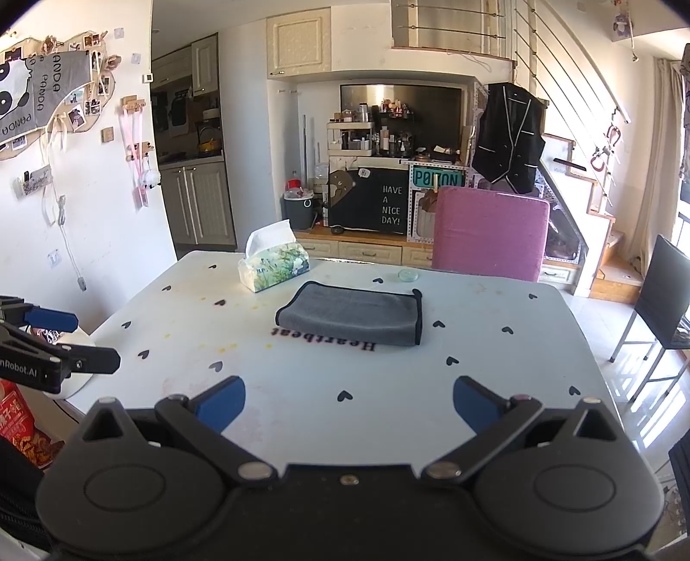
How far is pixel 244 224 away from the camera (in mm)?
2560

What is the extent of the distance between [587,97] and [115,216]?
2793mm

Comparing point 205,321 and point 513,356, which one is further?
point 205,321

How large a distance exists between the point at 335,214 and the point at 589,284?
7.052 ft

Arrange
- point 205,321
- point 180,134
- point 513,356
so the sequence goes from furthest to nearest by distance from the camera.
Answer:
point 180,134 > point 205,321 > point 513,356

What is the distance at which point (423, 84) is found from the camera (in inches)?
80.48

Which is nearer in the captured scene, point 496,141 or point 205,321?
point 205,321

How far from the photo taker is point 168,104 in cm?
251.0

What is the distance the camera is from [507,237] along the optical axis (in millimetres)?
1864

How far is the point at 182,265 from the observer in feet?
3.11

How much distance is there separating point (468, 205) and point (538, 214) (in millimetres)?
486

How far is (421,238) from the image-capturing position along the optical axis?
2.28m

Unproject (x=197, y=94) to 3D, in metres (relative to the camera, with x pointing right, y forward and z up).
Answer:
(-1.260, 2.006, 1.672)

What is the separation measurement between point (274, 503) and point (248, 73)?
256.2 centimetres

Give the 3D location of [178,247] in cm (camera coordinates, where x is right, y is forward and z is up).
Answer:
(-177.9, 292.9, 52.9)

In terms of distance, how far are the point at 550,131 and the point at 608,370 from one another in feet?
5.17

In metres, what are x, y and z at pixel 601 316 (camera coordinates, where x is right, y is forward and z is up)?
(1.908, 1.909, -0.130)

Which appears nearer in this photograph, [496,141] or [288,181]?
[496,141]

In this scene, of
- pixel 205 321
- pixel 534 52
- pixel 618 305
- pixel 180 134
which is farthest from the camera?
pixel 180 134

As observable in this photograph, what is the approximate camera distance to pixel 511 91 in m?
1.52

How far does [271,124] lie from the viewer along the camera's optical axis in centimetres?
207.6

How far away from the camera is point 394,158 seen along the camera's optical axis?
2.07 m

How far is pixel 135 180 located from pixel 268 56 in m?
1.39
